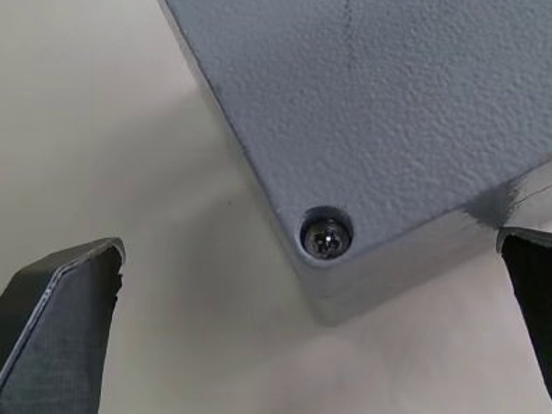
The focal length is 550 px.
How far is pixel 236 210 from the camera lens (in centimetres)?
13.2

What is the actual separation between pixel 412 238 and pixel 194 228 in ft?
0.215

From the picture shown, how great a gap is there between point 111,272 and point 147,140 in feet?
0.168

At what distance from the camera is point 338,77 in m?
0.084

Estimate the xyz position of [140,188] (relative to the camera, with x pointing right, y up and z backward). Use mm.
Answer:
(-34, 5, -137)

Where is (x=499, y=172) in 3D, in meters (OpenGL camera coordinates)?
(0.030, 0.005, -0.074)

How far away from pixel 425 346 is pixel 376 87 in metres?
0.062

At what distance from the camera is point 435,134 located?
78 millimetres

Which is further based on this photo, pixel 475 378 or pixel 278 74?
pixel 475 378

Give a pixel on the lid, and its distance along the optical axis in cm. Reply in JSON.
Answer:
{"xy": [423, 38], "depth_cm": 8.4}

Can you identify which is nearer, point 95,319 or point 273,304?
point 95,319

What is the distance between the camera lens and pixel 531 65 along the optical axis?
79mm

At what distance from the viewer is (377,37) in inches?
3.36

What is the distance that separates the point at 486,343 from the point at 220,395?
0.057m

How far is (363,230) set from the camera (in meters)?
0.075

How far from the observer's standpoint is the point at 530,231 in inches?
3.85

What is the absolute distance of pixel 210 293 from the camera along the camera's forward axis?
0.124 m
